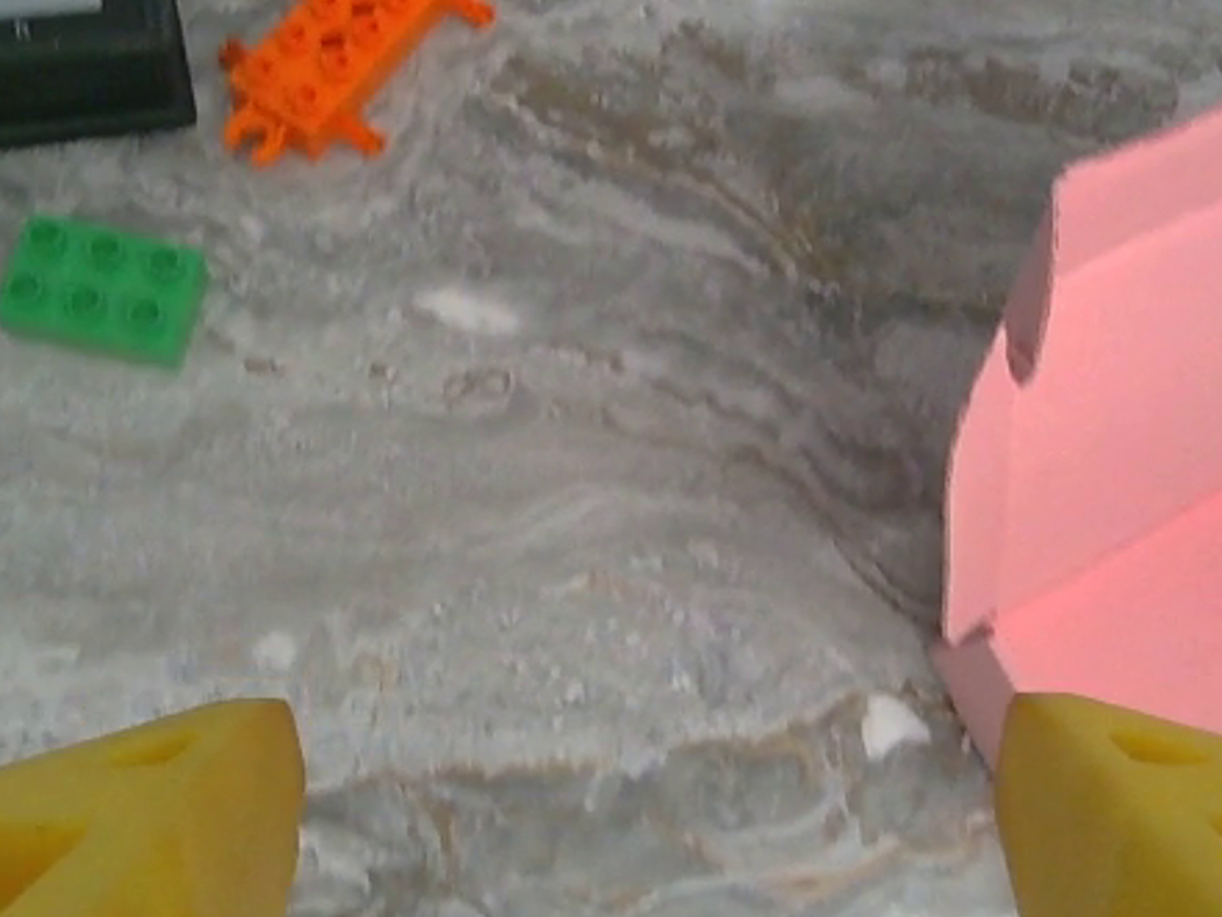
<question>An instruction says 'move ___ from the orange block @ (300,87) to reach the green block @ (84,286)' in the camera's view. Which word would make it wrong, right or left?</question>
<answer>Right</answer>
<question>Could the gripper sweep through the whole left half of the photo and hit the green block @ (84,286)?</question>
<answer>Yes</answer>
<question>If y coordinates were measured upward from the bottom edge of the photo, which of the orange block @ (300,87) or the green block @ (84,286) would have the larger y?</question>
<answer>The orange block</answer>
